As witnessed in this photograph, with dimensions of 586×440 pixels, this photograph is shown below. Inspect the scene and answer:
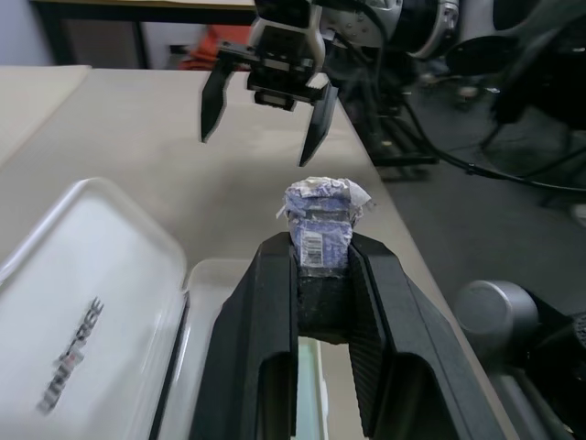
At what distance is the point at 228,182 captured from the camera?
363 mm

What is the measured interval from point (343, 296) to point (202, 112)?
25.3 cm

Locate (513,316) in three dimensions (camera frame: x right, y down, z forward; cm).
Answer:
(22.6, 9.7, 36.7)

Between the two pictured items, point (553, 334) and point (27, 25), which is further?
point (27, 25)

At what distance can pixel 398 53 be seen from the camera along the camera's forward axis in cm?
33.9

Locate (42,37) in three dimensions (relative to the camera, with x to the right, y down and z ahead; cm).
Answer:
(-65.4, -48.4, 93.3)

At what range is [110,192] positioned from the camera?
0.208m

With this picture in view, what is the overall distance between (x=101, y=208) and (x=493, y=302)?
382 millimetres

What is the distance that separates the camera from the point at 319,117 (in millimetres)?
287

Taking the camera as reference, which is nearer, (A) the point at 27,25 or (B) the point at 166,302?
(B) the point at 166,302

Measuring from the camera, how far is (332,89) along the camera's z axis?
11.61 inches

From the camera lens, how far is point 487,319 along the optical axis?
1.262 feet

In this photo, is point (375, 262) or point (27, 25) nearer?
point (375, 262)

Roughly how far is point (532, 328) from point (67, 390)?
0.405 metres

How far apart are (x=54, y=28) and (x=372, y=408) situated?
125.1 centimetres

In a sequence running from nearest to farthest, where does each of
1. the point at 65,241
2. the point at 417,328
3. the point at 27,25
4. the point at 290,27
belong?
the point at 417,328, the point at 65,241, the point at 290,27, the point at 27,25

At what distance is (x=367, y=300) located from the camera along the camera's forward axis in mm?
70

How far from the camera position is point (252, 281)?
0.232 feet

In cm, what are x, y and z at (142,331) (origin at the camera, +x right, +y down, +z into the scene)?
(-8.7, 6.4, 20.9)

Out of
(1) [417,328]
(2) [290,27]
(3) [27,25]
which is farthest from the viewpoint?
(3) [27,25]

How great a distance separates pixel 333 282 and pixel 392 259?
0.014 metres

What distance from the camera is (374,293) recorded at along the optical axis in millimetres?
69

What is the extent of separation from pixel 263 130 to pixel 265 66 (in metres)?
0.159
